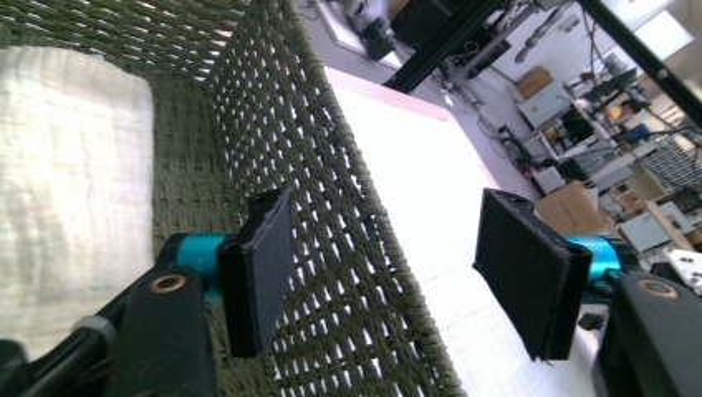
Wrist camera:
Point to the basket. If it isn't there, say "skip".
(x=320, y=255)
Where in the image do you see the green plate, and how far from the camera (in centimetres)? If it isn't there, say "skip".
skip
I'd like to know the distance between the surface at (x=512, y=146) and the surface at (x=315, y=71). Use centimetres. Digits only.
369.1
